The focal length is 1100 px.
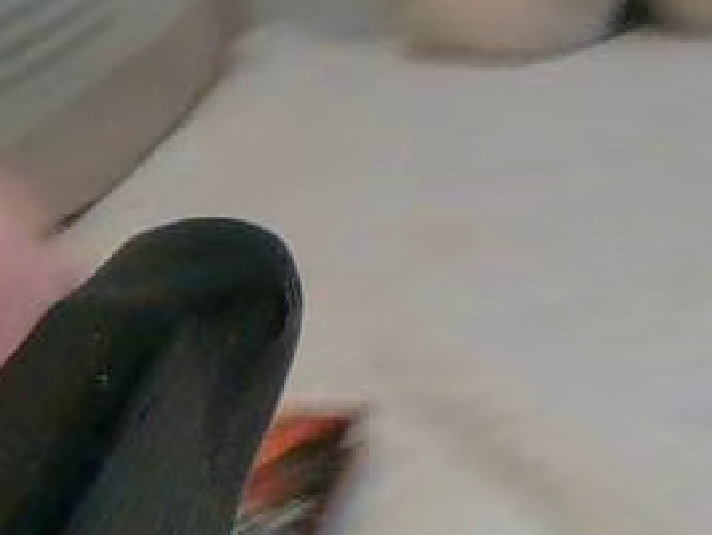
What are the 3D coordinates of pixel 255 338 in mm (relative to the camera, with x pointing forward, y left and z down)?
(97, 8, 6)

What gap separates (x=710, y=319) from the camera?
61.0cm

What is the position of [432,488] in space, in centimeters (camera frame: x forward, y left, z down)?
(49.9, -3.5, 9.8)

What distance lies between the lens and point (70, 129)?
90.2 cm

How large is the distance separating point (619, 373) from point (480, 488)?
11.9 centimetres

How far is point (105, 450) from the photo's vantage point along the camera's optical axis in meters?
0.070

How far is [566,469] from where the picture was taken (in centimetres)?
49.7

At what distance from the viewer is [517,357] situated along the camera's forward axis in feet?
1.969

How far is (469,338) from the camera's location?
0.627 meters

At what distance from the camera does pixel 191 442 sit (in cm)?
8.4

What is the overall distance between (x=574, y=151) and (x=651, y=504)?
19.03 inches

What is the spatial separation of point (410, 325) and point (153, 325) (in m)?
0.573

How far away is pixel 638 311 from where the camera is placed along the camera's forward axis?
2.063 feet

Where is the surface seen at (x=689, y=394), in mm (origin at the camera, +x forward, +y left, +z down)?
(540, -168, 65)

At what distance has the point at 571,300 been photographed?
655 mm

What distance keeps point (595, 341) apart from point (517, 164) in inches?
12.20

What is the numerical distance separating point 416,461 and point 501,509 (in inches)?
2.20
